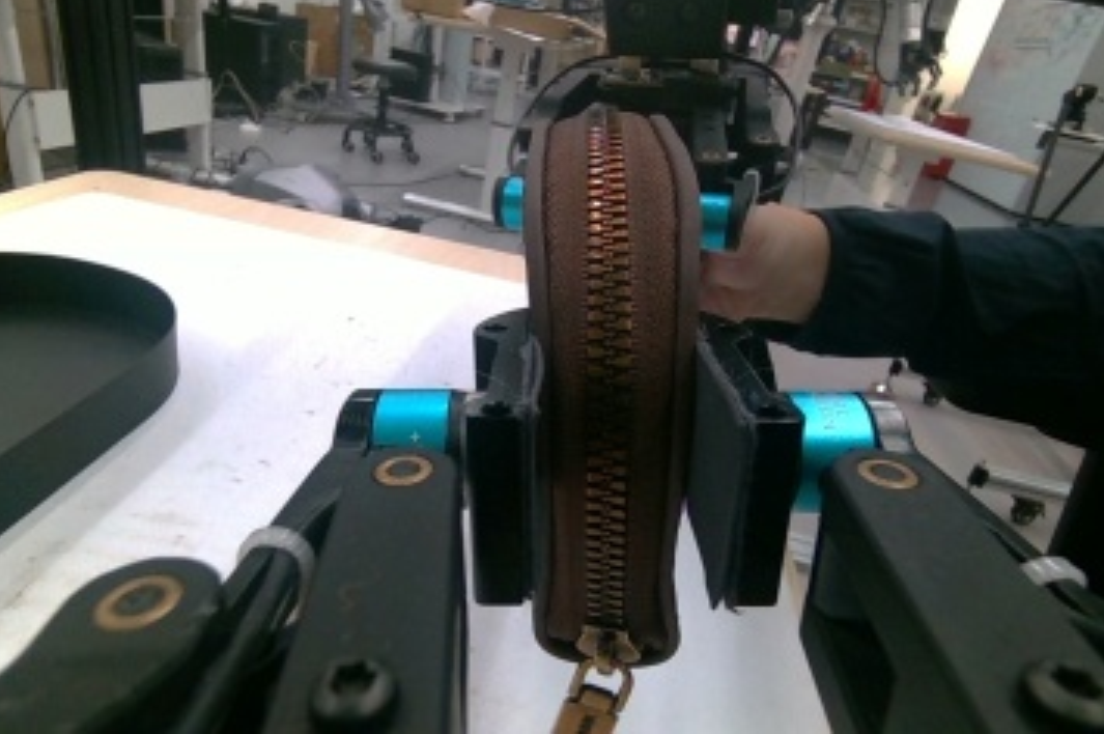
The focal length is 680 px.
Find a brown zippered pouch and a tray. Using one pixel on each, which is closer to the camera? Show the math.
Brown zippered pouch: at (614, 216), depth ~ 9.5 cm
Tray: at (32, 337), depth ~ 32.8 cm
Depths: 9.5 < 32.8
Answer: brown zippered pouch
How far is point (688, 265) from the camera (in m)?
0.094
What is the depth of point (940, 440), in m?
2.005
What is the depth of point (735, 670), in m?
0.233
